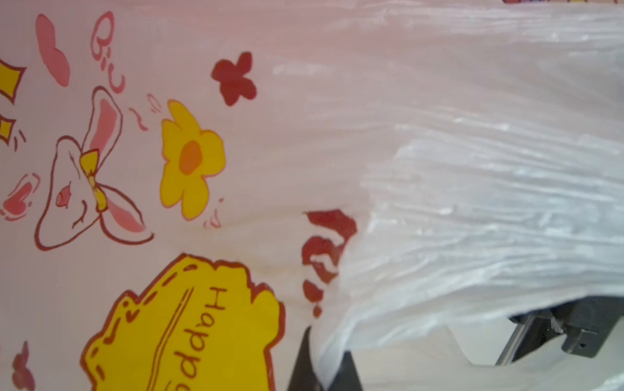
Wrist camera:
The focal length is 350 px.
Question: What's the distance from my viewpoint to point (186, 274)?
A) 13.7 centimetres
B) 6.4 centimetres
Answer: A) 13.7 centimetres

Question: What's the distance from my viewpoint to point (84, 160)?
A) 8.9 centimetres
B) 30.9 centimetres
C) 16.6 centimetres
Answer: C) 16.6 centimetres

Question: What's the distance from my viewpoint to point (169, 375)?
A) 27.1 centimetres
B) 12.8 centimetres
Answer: B) 12.8 centimetres

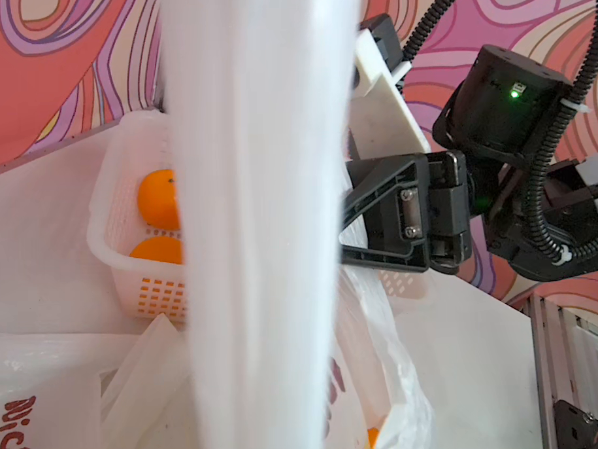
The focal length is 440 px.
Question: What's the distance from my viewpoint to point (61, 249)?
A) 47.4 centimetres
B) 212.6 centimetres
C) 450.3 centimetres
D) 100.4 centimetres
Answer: A) 47.4 centimetres

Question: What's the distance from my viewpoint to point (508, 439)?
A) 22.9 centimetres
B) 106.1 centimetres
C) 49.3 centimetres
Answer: C) 49.3 centimetres

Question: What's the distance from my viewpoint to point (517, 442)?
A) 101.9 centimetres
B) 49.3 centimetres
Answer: B) 49.3 centimetres

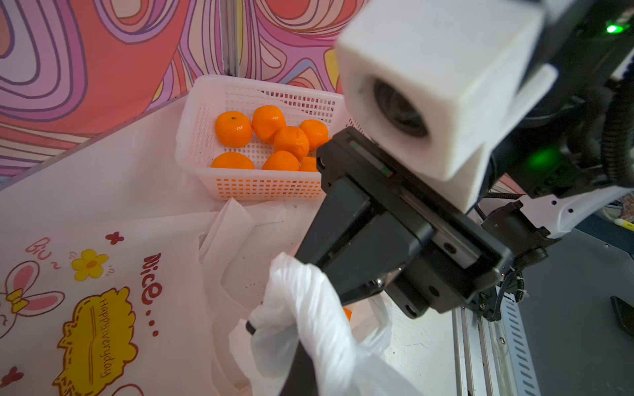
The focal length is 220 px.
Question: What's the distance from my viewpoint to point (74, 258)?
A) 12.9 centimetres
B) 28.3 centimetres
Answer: B) 28.3 centimetres

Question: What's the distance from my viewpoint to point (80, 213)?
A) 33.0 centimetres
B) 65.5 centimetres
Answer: A) 33.0 centimetres

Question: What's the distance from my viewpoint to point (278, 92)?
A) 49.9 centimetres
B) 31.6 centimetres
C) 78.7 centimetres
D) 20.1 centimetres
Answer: A) 49.9 centimetres

